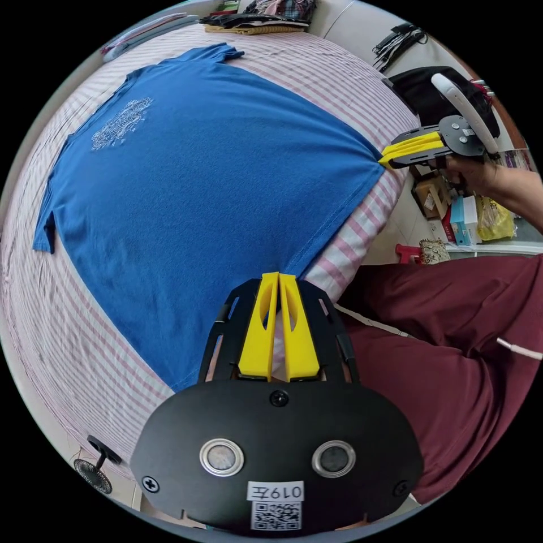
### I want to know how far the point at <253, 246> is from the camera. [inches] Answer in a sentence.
The camera is 8.8 inches from the point at <253, 246>.

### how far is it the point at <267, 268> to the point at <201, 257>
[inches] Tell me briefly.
Best guess: 3.8 inches.

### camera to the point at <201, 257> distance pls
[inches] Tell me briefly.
8.4 inches, roughly.

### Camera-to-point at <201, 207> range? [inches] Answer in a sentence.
Its depth is about 8.1 inches.

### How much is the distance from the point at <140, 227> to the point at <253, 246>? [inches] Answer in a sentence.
They're about 7.3 inches apart.

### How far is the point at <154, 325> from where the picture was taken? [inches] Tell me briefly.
About 8.2 inches.

